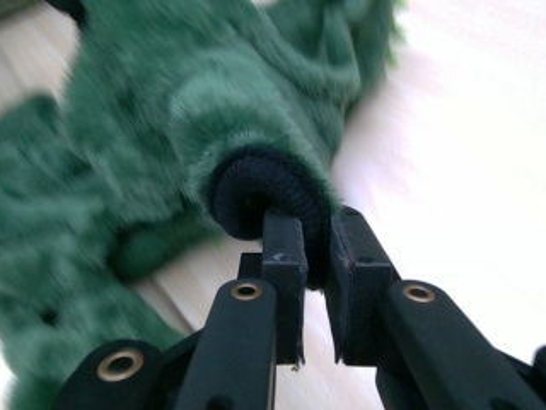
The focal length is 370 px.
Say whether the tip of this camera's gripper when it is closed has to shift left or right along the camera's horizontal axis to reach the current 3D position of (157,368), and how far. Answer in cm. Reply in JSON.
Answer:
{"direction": "left", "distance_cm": 2.6}

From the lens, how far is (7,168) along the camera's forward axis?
187mm

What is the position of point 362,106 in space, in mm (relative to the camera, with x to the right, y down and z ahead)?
(54, -59, 224)

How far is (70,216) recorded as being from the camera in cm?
16.8

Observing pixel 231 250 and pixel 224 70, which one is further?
pixel 231 250

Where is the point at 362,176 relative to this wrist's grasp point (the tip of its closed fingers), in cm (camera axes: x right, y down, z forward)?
(3.9, -2.2, 8.7)

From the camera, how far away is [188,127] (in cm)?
9.7

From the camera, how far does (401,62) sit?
24.1cm

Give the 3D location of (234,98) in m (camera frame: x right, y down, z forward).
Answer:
(-0.010, -0.028, 0.097)

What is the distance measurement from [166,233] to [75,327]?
2.03 inches

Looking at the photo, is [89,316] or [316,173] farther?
[89,316]

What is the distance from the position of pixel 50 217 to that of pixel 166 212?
5.7 centimetres

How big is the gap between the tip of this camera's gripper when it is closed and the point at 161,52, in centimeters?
7.6

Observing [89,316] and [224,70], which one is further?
[89,316]

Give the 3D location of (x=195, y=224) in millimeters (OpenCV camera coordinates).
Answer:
(-37, 9, 175)

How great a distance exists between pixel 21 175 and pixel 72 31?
16.9 centimetres

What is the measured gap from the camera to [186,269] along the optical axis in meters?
0.182

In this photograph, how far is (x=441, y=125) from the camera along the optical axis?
21.2 cm

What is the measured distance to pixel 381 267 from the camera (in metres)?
0.071

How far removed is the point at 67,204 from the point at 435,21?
0.857ft

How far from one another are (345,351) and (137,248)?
121mm

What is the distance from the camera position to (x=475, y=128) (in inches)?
8.18

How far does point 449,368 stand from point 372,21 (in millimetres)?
178

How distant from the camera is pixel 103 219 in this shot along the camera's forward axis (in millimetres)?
164

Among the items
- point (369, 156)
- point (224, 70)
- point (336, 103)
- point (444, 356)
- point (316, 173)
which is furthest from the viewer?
point (369, 156)

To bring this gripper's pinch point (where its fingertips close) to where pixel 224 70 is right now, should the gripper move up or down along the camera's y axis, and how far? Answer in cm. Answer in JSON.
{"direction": "up", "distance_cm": 4.7}

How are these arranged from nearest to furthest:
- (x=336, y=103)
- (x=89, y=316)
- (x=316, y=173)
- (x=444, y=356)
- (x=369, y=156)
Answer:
(x=444, y=356) → (x=316, y=173) → (x=89, y=316) → (x=336, y=103) → (x=369, y=156)
